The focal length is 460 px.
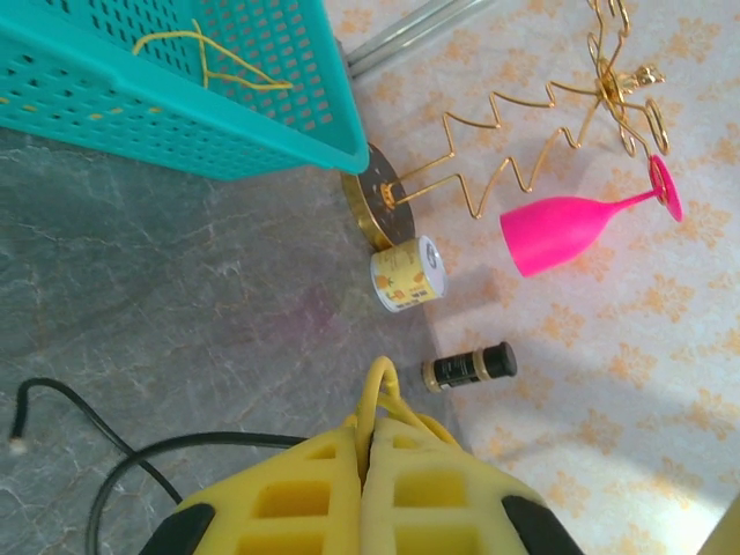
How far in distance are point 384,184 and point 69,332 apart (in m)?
0.434

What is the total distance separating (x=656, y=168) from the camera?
18.06 inches

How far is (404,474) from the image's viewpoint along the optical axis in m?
0.070

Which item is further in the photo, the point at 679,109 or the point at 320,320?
the point at 679,109

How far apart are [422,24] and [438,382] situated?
520 mm

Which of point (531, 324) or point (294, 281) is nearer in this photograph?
point (294, 281)

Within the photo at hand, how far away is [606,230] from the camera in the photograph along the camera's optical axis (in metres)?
0.575

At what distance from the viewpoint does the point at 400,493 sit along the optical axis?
67 mm

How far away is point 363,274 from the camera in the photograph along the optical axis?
1.639 feet

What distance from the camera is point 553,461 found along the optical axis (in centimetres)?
59.6

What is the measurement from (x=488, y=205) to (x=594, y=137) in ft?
0.518

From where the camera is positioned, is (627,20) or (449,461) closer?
(449,461)

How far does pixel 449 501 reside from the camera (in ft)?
0.236

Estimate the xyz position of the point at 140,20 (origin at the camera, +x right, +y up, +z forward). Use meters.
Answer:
(-0.157, 0.181, 0.315)

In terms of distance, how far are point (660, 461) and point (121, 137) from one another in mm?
643

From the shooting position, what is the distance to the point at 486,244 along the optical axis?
64.6 centimetres

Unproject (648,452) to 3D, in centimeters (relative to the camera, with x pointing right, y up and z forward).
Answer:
(34.5, -21.2, 54.8)
